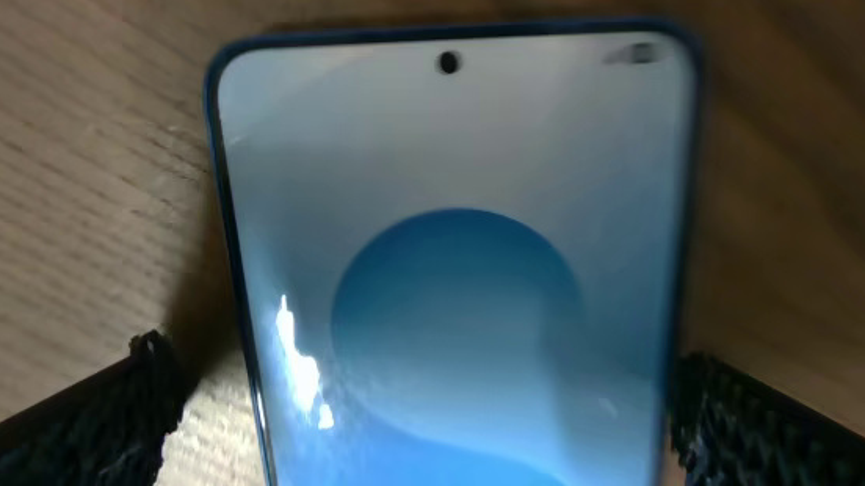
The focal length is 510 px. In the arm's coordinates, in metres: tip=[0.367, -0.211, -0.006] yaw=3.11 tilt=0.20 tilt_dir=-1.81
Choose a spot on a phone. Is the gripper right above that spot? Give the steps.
Phone: at (452, 162)
Spot straight below the gripper: (421, 382)
Gap right in the image ≈ 0.005 m
Gap up in the image ≈ 0.042 m
Image right, in the arm's axes = (cos(yaw), sin(yaw)) = (cos(3.11), sin(3.11)) = (-1.000, 0.032)
Image up, in the arm's axes = (-sin(yaw), cos(yaw)) = (-0.032, -1.000)
Move = gap right × image right + gap up × image up = 0.005 × (-1.000, 0.032) + 0.042 × (-0.032, -1.000) = (-0.006, -0.042) m
New position = tip + move = (0.367, -0.211) + (-0.006, -0.042) = (0.361, -0.253) m
Length of the move = √((-0.006)² + (-0.042)²) = 0.042 m
Lined up (within 0.02 m)? 0.042 ≥ 0.02, so no
